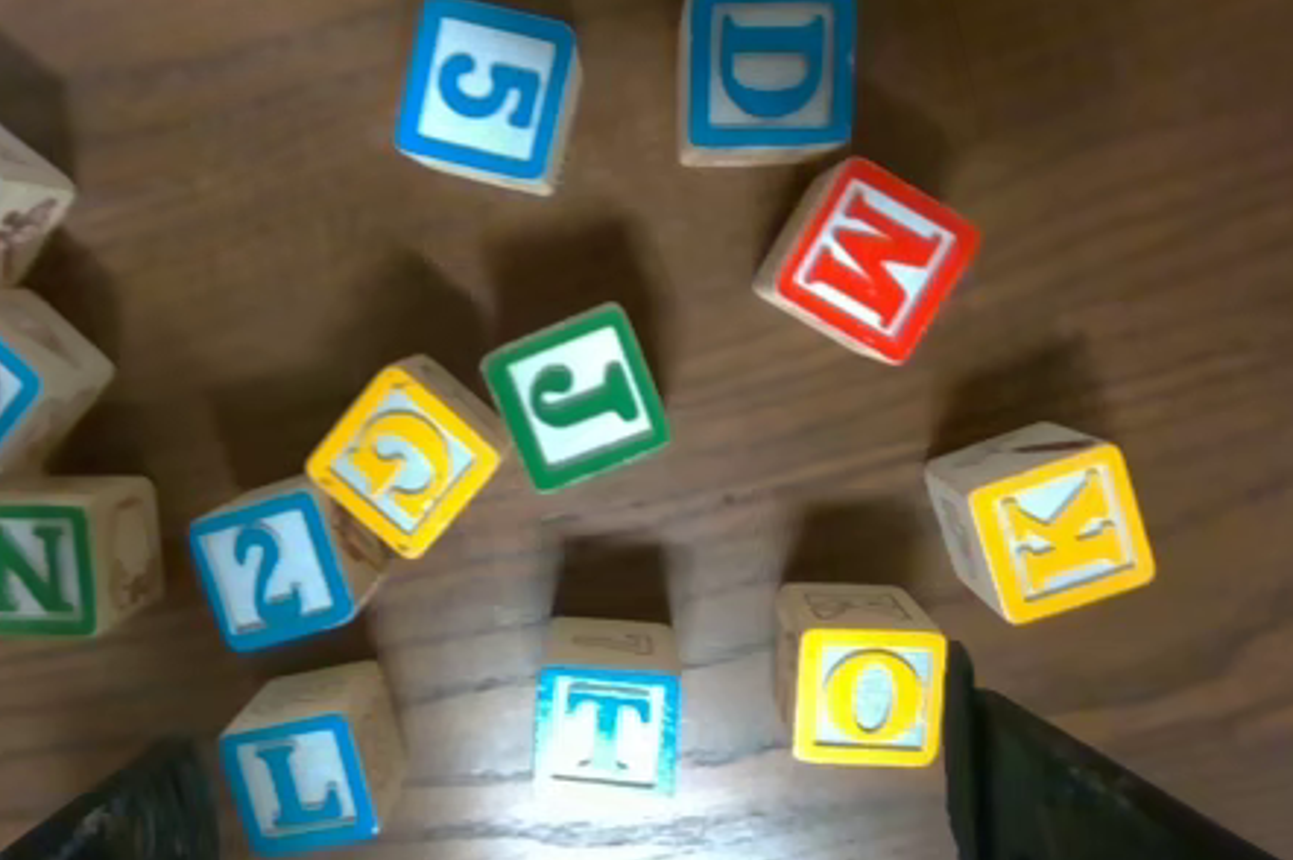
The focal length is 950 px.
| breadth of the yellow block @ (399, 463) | 0.030 m |
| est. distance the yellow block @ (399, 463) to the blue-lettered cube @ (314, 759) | 0.069 m |
